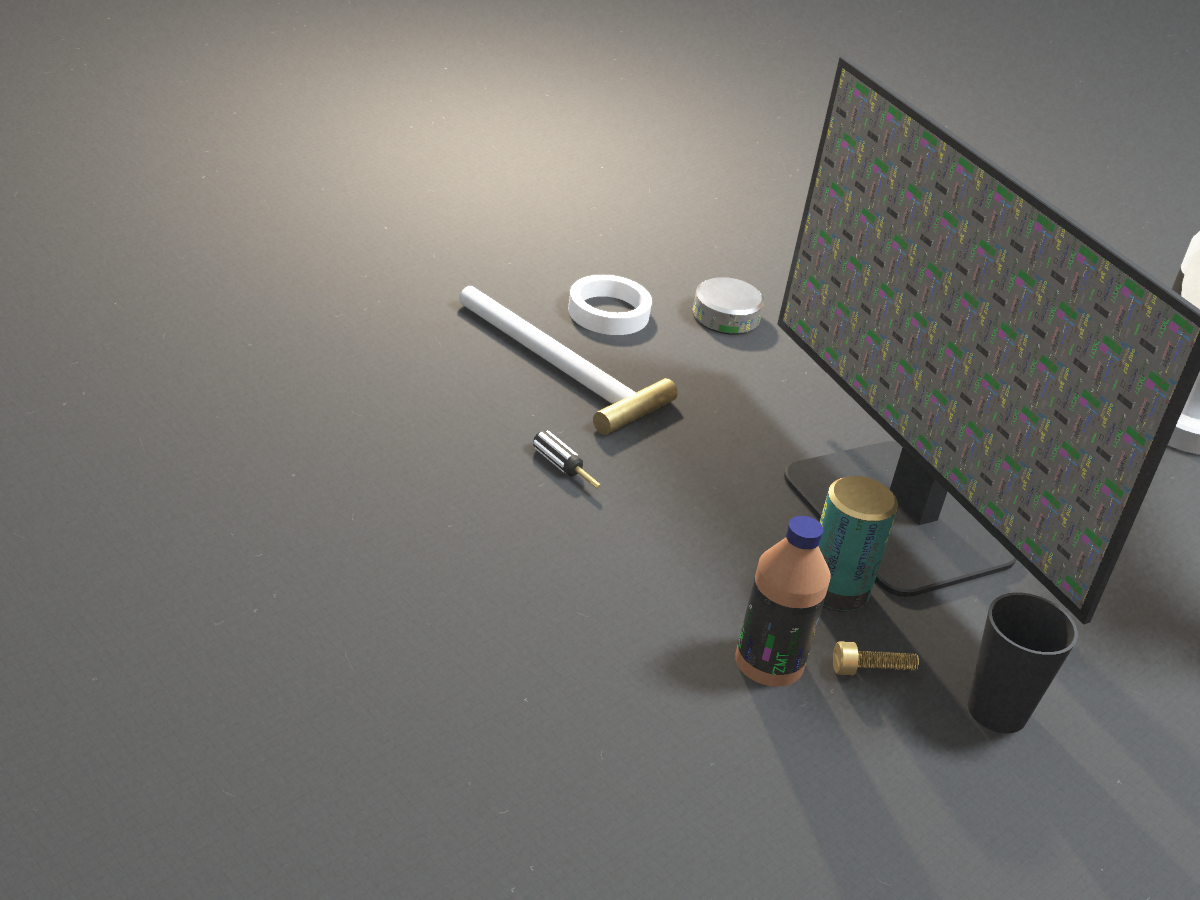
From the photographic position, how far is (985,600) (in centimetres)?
152.7

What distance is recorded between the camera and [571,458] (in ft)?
5.22

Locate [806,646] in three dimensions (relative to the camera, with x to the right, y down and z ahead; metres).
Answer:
(0.185, 0.176, 1.374)

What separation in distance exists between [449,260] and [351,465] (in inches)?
17.41

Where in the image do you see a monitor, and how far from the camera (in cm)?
(979, 354), 144.8 cm

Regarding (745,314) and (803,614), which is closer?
(803,614)

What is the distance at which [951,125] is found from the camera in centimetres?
247.4

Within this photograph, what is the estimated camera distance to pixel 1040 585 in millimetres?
1557

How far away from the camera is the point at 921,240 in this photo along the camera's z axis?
4.896ft

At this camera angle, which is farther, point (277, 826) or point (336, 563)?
point (336, 563)

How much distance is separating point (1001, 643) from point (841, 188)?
20.61 inches

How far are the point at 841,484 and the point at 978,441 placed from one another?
0.14 meters

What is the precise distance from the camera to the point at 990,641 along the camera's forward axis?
1.34 meters

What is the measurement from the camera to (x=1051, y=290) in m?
1.35

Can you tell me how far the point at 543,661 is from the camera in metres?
1.38

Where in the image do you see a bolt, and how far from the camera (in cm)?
(869, 659), 140.8 cm

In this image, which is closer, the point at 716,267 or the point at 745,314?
the point at 745,314

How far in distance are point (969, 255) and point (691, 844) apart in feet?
1.98

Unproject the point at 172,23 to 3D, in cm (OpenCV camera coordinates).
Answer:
(-67.0, -66.8, 239.9)
